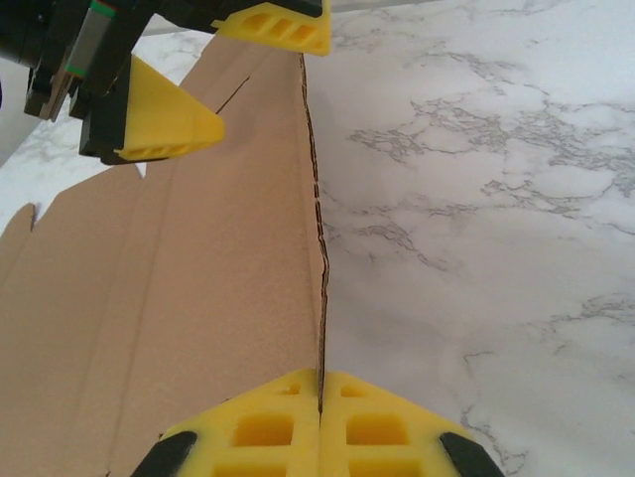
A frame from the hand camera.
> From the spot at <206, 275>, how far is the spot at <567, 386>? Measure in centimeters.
around 21.8 centimeters
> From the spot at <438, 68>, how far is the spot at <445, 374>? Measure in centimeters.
around 24.0 centimeters
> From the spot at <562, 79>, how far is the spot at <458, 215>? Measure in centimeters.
around 12.3 centimeters
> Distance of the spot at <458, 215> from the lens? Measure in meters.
around 0.242 meters
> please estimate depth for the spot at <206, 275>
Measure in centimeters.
around 27.3 centimeters
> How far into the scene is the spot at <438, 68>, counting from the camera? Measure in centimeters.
around 31.4 centimeters
